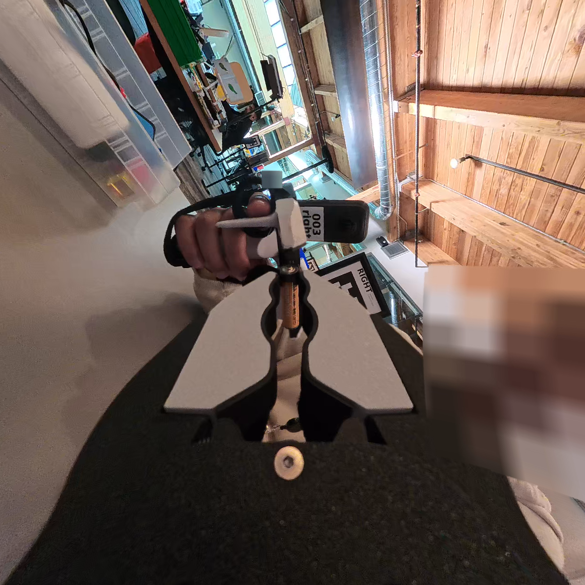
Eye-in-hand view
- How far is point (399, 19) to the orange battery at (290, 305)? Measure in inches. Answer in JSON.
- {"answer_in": 185.1}
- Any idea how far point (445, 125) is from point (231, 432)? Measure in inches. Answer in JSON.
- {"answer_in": 178.5}
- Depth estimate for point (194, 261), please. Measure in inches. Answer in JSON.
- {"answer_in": 9.1}
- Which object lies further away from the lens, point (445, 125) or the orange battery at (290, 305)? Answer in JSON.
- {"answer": "point (445, 125)"}
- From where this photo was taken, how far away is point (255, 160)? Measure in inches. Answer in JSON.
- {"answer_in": 147.6}
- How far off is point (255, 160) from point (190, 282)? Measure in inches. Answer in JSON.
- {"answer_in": 151.3}
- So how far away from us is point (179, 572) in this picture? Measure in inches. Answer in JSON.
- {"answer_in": 1.5}
